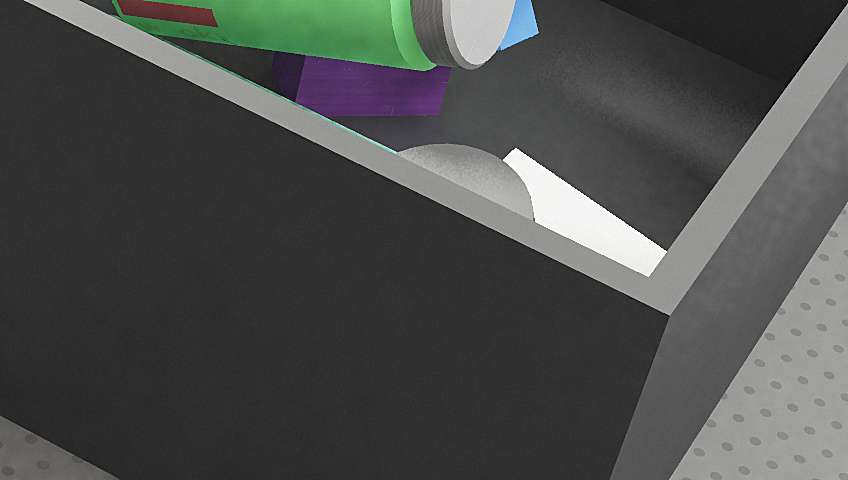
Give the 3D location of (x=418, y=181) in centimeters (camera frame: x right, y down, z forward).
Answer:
(-0.2, -1.7, 77.0)

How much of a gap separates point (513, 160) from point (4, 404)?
0.651 ft

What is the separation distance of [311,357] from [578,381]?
0.092 m

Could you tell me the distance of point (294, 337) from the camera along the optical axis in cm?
81.9

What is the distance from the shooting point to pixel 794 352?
102.0cm

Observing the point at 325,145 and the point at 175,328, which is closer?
the point at 325,145

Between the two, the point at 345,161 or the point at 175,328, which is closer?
the point at 345,161

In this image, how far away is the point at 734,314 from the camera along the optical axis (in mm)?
900

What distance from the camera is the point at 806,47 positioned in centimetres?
114.0

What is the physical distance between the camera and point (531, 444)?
0.797 meters

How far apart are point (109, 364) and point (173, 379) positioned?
25 mm

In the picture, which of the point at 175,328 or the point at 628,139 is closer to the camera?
the point at 175,328

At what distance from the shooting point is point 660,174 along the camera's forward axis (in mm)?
1084

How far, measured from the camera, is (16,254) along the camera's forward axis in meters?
0.855

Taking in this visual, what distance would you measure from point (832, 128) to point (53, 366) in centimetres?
28.4

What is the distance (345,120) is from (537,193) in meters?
0.161

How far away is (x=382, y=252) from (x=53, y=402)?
0.159m

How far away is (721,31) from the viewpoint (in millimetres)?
1155

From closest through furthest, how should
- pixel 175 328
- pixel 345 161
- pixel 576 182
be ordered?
pixel 345 161 → pixel 175 328 → pixel 576 182

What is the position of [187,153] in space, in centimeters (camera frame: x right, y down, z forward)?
(-7.2, -2.6, 79.9)

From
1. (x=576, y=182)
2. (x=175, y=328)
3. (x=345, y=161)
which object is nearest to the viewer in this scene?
(x=345, y=161)

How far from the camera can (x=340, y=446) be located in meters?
0.834

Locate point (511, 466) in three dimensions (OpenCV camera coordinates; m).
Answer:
(0.027, 0.070, 0.805)
